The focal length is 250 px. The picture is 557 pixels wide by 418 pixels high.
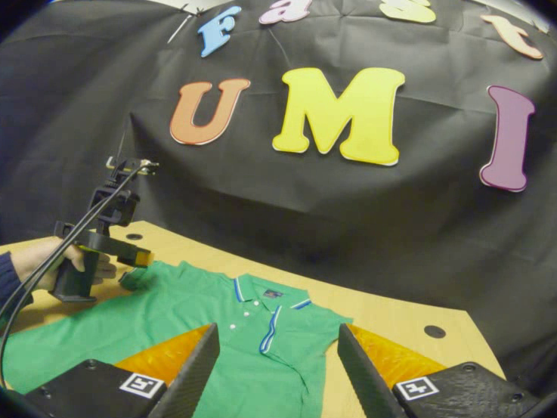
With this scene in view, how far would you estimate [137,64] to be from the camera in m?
0.823

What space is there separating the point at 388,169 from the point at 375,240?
20.7 centimetres

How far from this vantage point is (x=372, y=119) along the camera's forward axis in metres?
0.544

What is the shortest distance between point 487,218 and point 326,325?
0.481 m

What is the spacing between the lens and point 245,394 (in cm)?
21.5

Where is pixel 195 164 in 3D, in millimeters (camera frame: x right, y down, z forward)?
(-284, -176, 780)

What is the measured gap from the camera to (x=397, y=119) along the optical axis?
511mm

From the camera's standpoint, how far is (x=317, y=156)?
623mm

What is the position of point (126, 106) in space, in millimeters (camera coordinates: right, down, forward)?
(-703, -553, 860)

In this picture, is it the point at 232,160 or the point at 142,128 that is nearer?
the point at 232,160

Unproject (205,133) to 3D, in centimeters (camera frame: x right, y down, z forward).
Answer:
(-24.9, -29.5, 75.9)

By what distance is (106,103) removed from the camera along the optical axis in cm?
77.3

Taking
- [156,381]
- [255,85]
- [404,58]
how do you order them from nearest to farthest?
[156,381], [404,58], [255,85]

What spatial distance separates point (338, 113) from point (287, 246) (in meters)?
0.446

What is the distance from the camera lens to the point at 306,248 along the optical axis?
0.666m

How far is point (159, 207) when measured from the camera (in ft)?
2.931

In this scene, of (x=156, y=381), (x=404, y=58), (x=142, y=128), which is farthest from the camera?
(x=142, y=128)

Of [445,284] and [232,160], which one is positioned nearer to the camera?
[445,284]

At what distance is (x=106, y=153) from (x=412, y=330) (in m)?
1.277

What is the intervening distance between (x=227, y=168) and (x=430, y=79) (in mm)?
676

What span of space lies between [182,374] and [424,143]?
0.625 m

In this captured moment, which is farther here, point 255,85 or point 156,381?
point 255,85

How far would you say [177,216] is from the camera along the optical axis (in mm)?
856
